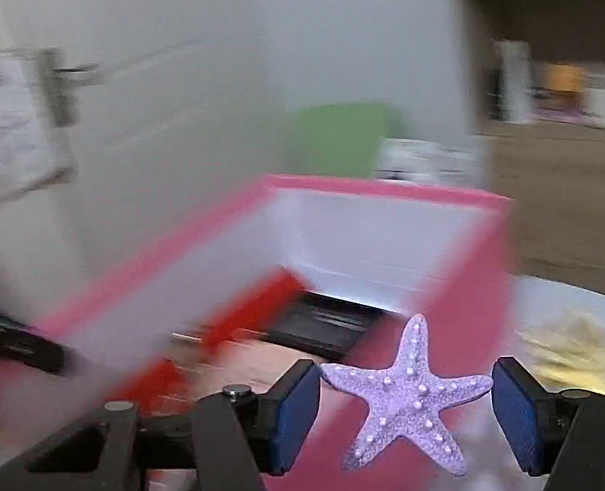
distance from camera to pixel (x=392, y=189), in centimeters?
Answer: Roughly 37.4 cm
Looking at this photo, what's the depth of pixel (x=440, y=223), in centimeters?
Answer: Roughly 35.2 cm
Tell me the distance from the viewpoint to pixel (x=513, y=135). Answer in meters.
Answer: Roughly 1.038 m
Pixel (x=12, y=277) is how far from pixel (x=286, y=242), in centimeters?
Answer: Roughly 105.5 cm
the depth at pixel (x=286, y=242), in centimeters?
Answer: Roughly 46.4 cm
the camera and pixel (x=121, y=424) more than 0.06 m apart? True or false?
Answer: True
